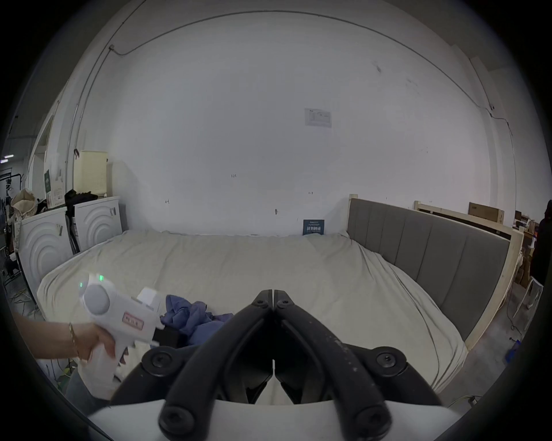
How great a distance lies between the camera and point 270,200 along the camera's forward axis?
1259 millimetres

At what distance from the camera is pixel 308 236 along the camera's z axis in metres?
1.179

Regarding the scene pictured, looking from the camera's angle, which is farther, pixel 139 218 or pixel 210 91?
pixel 139 218

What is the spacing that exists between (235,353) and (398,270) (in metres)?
0.755

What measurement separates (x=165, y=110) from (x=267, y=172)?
1189 mm

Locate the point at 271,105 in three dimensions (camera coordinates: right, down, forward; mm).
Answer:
(-35, -927, 1103)

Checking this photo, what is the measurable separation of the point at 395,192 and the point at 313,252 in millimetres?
1077

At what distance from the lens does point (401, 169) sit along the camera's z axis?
1208mm

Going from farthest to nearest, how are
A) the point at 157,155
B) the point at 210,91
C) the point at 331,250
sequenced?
the point at 157,155
the point at 210,91
the point at 331,250

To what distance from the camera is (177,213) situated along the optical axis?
1263 millimetres

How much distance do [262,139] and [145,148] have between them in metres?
1.137

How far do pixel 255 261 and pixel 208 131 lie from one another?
3.602 feet

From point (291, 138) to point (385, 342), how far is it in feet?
4.308

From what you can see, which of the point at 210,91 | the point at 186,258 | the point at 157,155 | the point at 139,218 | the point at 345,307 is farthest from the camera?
the point at 139,218

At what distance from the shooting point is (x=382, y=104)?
3.534ft

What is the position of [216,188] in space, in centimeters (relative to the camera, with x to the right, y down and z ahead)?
(-48.0, -25.7, 123.2)

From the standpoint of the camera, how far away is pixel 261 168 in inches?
47.64

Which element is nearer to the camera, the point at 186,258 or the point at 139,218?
the point at 186,258

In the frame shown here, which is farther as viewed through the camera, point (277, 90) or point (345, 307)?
point (277, 90)

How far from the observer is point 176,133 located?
44.16 inches

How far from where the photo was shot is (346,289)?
527 mm

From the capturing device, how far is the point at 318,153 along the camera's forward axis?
1.191 m

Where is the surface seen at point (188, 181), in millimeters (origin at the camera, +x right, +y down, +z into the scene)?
(-733, -329, 1215)
